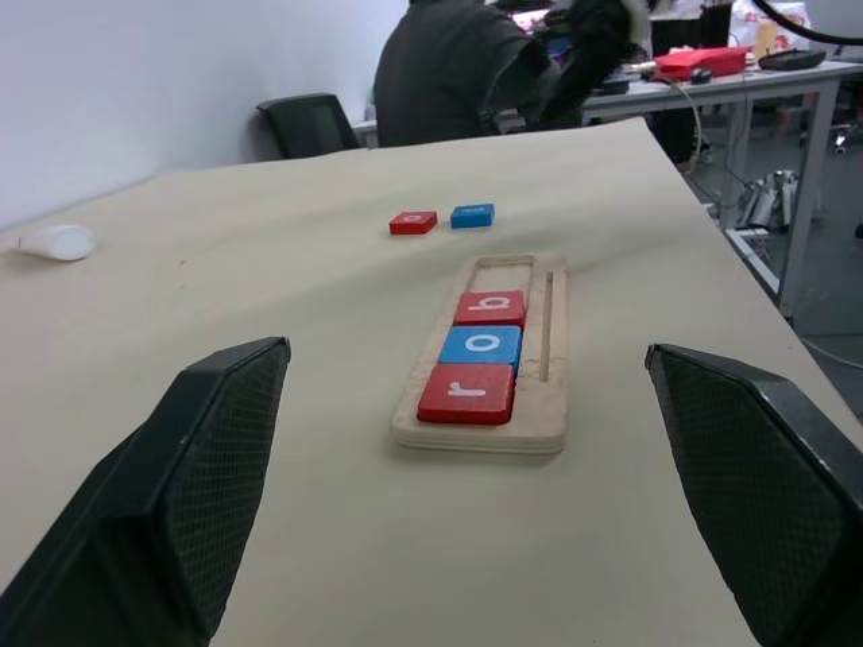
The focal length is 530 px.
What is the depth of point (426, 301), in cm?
29.5
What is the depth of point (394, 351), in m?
0.250
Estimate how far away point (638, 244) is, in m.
0.332
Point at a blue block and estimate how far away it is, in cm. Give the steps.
Position in the image: (472, 344)
Endpoints: (445, 342), (519, 348)
Apparent span = √((519 - 445)² + (348 - 342)²) = 74 px
Physical span ≈ 3.2 cm
Distance from the camera = focal length · physical span / apparent span = 530 · 3.2 / 74 = 22.9 cm
